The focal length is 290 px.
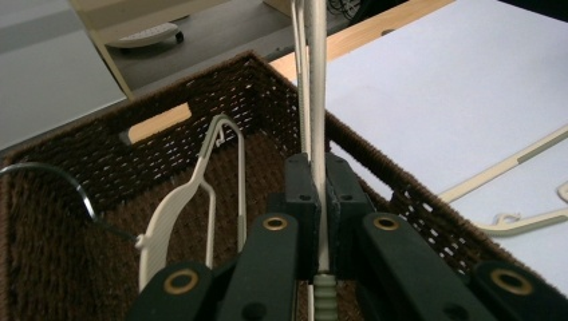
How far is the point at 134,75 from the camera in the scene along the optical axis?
5.250ft

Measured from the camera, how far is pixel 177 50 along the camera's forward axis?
5.718 ft

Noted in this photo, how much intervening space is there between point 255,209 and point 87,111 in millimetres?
1305

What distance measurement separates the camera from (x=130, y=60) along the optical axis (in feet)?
5.56

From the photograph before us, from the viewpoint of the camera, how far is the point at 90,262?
30.2cm

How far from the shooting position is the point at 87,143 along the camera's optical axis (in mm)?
287

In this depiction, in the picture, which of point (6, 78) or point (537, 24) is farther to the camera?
point (6, 78)

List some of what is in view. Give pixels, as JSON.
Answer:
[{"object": "cream hanger", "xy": [316, 100]}]

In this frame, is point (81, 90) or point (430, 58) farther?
point (81, 90)

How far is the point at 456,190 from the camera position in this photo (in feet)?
1.11

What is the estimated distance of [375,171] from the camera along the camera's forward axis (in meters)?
0.23

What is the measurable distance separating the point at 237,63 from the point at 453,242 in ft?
0.90

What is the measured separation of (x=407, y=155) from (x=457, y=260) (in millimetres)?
193

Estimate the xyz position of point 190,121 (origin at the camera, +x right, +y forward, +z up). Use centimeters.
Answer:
(-11.1, 34.4, 4.7)

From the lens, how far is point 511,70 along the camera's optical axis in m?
0.48

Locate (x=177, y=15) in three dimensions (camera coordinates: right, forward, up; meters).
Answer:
(-0.491, 1.325, 0.668)

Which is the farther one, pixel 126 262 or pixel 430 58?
pixel 430 58

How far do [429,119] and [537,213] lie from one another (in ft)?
0.56
